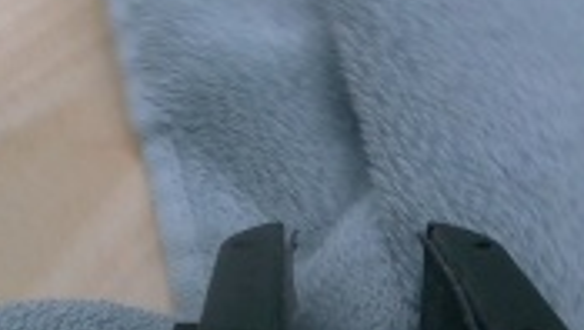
(1) The spot at pixel column 365, row 51: less than 9 centimeters from camera?
Solution: no
(2) How far does the camera sit from the spot at pixel column 95, row 101, in centimetres? Roughly is fine. Tell me briefly.
Solution: The distance from the camera to the spot at pixel column 95, row 101 is 16 centimeters.
(3) Depth of the spot at pixel column 111, row 1 from the viewer, in centimetres? Roughly is fine. Tell me briefly.
Solution: The spot at pixel column 111, row 1 has a depth from the camera of 15 centimeters.
